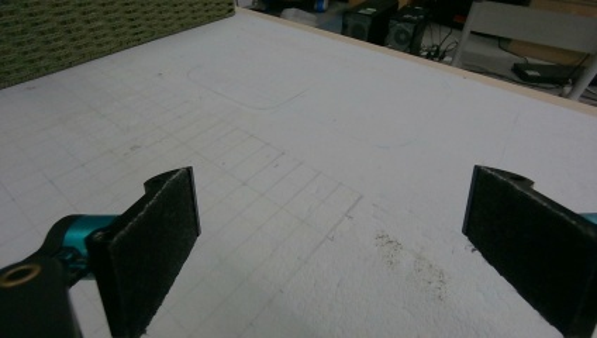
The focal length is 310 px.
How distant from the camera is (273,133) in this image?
0.944 ft

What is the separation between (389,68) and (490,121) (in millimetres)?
144

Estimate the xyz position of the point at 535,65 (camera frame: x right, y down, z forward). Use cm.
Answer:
(146.1, -63.4, 186.8)

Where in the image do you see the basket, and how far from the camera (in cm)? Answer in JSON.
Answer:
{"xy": [85, 27], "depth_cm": 37.7}

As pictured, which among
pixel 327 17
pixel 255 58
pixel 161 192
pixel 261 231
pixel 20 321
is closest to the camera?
pixel 20 321

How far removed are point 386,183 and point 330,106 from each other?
0.393ft

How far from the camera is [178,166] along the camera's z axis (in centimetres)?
25.1

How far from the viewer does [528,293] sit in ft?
0.245

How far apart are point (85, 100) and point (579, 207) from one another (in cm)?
46.1

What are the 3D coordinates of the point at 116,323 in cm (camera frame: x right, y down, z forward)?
(-3.5, 3.0, 5.9)

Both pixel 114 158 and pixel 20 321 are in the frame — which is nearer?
pixel 20 321

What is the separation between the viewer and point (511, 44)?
212.2 centimetres

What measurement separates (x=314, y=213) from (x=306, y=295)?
0.060 metres

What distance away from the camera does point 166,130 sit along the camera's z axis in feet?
0.944

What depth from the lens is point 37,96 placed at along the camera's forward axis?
328mm

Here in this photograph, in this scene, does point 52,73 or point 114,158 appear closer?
point 114,158

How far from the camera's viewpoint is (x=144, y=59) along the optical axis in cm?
40.5

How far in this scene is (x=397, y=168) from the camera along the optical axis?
256 mm
